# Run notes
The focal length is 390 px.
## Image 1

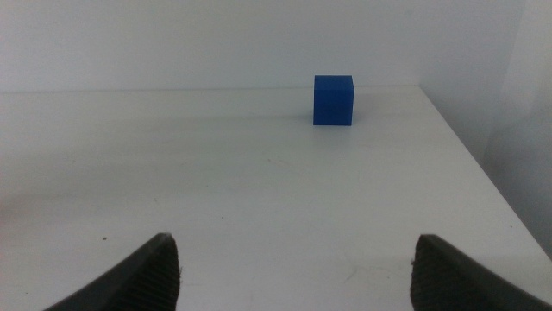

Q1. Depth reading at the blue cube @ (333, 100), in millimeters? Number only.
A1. 496

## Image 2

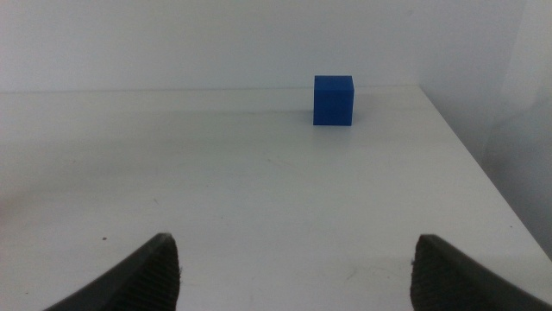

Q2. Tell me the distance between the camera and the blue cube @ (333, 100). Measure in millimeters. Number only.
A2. 496

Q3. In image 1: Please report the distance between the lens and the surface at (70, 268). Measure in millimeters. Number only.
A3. 315

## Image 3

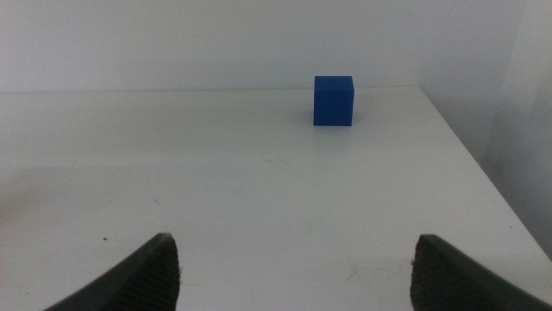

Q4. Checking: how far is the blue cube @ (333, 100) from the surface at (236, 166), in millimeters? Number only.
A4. 155

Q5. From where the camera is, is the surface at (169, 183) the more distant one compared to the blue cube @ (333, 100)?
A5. No

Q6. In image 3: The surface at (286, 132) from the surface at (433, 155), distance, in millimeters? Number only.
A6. 178

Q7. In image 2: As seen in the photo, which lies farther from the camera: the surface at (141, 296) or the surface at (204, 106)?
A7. surface at (204, 106)

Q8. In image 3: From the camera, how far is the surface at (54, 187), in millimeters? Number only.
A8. 414

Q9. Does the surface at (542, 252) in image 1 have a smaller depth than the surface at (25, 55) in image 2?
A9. Yes

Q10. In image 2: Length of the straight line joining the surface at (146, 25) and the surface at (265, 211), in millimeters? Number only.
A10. 391

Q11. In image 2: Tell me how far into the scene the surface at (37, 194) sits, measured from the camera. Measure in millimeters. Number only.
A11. 404

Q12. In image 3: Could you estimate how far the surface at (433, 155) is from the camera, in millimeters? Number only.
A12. 443

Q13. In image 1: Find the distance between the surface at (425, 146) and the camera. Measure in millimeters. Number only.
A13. 462

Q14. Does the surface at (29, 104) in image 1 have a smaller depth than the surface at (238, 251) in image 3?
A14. No

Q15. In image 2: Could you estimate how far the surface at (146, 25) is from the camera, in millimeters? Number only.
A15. 602

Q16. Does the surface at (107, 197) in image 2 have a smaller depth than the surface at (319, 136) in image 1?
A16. Yes

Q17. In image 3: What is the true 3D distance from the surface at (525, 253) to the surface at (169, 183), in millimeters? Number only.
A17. 330

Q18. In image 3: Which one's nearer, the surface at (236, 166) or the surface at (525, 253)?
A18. surface at (525, 253)

